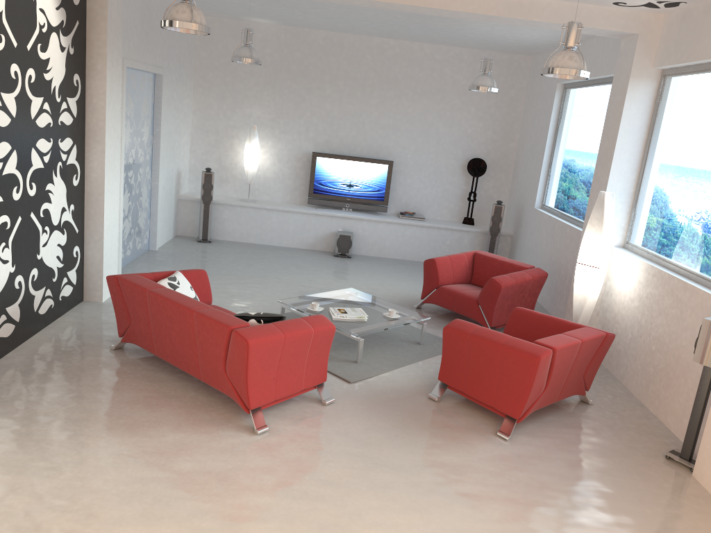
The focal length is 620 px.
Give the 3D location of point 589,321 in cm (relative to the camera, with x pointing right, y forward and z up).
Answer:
(254, 667, -60)

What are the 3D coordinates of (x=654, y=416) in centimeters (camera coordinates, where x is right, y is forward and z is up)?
(259, 533, -129)

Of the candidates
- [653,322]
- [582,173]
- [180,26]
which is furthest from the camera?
[582,173]

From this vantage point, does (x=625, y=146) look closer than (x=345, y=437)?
No

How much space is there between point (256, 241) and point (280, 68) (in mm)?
2863

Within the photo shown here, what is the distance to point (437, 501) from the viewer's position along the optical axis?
3.76m

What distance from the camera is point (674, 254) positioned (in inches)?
218

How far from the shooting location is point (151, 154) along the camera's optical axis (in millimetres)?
8632

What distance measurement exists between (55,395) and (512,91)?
27.6ft

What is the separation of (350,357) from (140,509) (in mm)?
2726

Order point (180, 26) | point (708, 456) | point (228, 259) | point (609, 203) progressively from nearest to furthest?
1. point (708, 456)
2. point (180, 26)
3. point (609, 203)
4. point (228, 259)

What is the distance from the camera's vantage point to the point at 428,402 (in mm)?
5089

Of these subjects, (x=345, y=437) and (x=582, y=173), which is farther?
(x=582, y=173)

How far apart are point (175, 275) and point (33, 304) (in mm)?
1315

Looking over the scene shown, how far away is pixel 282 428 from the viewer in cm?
440

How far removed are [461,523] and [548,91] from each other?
7235mm

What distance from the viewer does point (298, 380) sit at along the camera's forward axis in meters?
4.66

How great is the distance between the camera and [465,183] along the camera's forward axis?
10.6 m

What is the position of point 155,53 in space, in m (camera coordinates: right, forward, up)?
(-2.61, 8.02, 2.77)

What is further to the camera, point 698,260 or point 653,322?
point 653,322

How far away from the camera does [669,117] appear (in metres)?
5.88

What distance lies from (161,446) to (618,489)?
3036 millimetres

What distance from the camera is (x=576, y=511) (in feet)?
12.5
